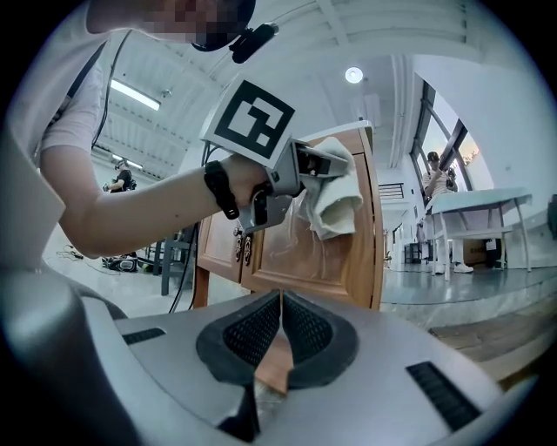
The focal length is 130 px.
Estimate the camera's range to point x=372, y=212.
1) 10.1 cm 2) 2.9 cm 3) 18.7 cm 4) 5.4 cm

3) 18.7 cm

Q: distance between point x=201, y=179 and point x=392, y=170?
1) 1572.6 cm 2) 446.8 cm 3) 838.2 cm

3) 838.2 cm

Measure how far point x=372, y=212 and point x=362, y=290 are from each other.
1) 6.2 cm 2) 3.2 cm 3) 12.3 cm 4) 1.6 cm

3) 12.3 cm

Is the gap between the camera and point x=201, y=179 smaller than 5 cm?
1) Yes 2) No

2) No

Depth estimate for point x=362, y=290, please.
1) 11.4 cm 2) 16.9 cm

2) 16.9 cm

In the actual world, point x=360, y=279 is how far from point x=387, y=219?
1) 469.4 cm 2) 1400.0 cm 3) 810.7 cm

3) 810.7 cm

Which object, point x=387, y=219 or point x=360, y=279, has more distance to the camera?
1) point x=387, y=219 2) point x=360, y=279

1) point x=387, y=219

